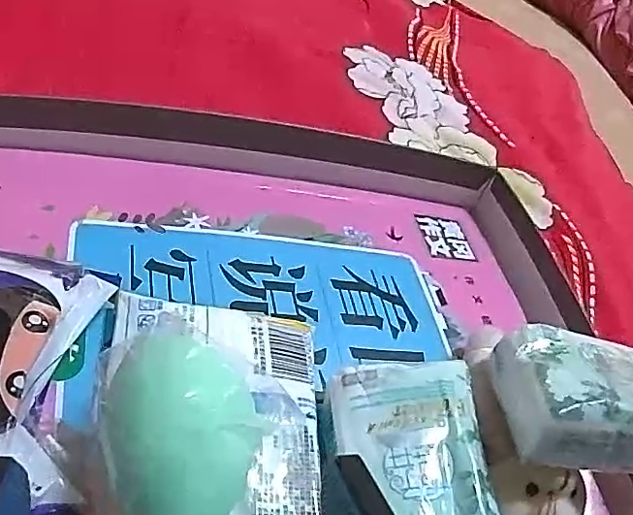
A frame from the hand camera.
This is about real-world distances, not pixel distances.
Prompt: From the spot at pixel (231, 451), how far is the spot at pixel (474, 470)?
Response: 8.5 centimeters

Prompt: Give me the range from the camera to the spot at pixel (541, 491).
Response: 18.8 centimeters

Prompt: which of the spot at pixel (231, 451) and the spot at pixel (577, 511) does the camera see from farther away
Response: the spot at pixel (577, 511)

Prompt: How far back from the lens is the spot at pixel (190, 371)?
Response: 14.5 centimeters

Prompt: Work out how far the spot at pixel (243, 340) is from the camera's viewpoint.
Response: 20.9 centimeters

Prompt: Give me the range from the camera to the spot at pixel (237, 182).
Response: 29.9 centimeters

